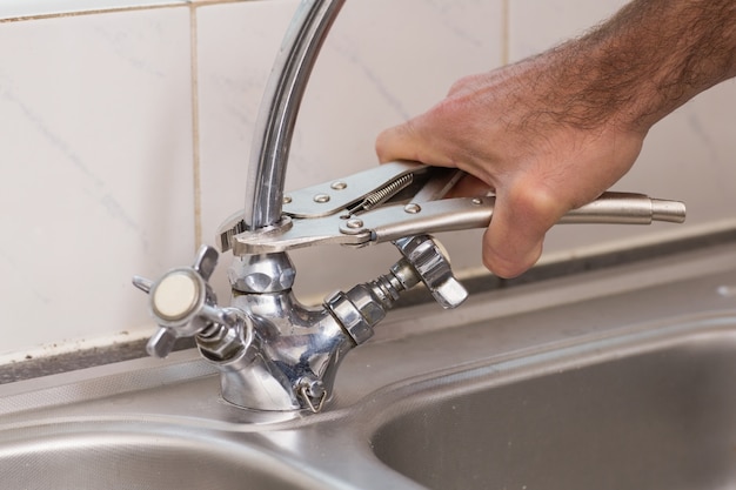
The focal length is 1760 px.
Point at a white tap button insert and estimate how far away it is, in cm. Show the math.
Position in the image: (175, 295)
Edge pixels: (159, 315), (191, 275)
Span in pixels = √((191 − 159)² + (315 − 275)²) = 51 px
Actual span ≈ 2.3 cm
Depth = focal length × actual span ÷ span in pixels = 1760 × 2.3 ÷ 51 = 79.4 cm
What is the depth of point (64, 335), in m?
0.910
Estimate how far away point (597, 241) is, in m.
1.095
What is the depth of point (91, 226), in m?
0.901
